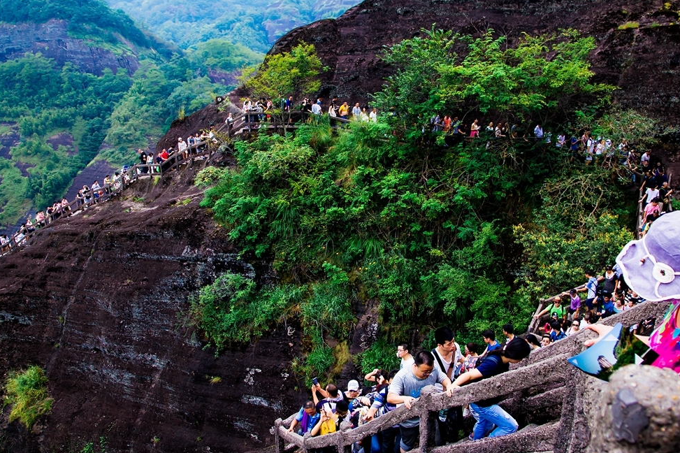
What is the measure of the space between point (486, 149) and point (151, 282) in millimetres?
11065

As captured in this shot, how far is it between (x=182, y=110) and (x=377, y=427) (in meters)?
25.5

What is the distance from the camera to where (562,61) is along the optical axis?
13109mm

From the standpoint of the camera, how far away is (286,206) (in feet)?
47.4

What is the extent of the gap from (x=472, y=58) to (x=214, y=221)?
8973 millimetres

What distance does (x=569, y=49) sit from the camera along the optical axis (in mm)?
13745

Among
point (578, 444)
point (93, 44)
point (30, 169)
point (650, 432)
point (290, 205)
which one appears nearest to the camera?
point (650, 432)

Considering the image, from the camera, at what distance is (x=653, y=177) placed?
1195 cm

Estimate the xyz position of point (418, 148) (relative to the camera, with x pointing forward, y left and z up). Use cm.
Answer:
(1433, -229, 228)

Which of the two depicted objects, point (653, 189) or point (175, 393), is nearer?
point (653, 189)

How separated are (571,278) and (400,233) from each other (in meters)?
4.49

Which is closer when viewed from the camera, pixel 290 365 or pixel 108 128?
pixel 290 365

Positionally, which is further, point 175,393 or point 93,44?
point 93,44

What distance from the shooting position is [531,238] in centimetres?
1196

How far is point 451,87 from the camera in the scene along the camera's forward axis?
13.2 meters

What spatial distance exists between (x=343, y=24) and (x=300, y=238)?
12.0m

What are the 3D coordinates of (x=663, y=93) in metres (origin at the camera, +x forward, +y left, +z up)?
(14.00, -9.22, 3.79)

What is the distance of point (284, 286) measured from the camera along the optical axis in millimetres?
14249

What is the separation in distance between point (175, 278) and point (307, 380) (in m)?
5.51

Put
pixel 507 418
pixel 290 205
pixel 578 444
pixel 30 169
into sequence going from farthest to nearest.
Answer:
1. pixel 30 169
2. pixel 290 205
3. pixel 507 418
4. pixel 578 444

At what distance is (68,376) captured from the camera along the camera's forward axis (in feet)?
56.4

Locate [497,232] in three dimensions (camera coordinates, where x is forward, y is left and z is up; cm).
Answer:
(1305, -418, -16)

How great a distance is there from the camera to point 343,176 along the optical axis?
48.3 ft
